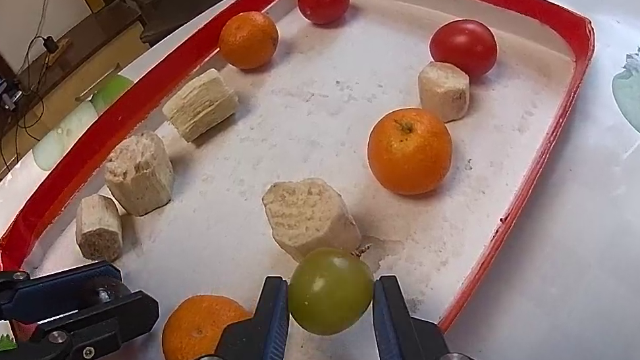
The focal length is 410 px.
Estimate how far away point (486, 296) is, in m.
0.138
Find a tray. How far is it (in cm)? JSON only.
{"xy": [307, 113], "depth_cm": 21.0}
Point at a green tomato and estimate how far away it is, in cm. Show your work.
Pixel: (329, 291)
Opposite edges: (293, 274), (365, 310)
Apparent span = √((365 − 293)² + (310 − 274)²) = 80 px
Actual span ≈ 2.4 cm
Depth = focal length × actual span / apparent span = 410 × 2.4 / 80 = 12.3 cm
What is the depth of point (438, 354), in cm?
8.3
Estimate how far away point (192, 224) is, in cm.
18.5
